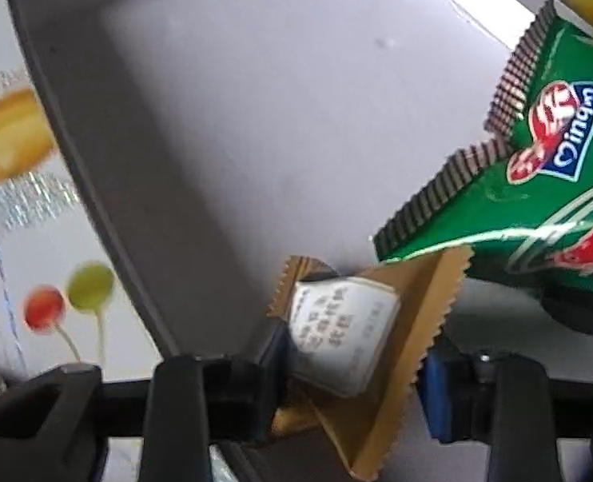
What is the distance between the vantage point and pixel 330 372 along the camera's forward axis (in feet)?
0.440

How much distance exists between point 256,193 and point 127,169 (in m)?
0.053

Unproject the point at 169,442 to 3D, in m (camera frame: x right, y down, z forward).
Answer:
(-0.018, 0.029, 0.080)

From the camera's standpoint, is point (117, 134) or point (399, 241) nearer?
point (399, 241)

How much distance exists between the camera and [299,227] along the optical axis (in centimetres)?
21.0

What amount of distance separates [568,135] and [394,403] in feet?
0.274

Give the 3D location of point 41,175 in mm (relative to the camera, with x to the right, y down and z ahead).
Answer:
(-108, -26, 234)

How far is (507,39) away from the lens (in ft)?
0.791

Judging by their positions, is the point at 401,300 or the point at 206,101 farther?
the point at 206,101

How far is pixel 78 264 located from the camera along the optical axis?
0.701ft

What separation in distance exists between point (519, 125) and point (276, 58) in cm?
12.2

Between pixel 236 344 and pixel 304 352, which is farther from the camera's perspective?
pixel 236 344

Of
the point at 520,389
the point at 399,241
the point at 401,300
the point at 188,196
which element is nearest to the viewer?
the point at 520,389

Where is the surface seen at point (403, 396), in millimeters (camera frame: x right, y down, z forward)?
(23, 35, 127)

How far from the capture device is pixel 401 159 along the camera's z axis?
0.221m

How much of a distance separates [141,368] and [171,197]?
6.5 centimetres

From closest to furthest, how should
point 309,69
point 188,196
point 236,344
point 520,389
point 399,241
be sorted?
point 520,389 → point 399,241 → point 236,344 → point 188,196 → point 309,69

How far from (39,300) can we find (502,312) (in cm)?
16.6

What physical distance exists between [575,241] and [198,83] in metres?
0.168

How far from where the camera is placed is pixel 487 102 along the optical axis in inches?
9.09

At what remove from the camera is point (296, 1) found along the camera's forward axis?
264 millimetres

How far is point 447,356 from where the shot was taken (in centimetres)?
11.8

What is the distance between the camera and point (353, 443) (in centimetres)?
13.0
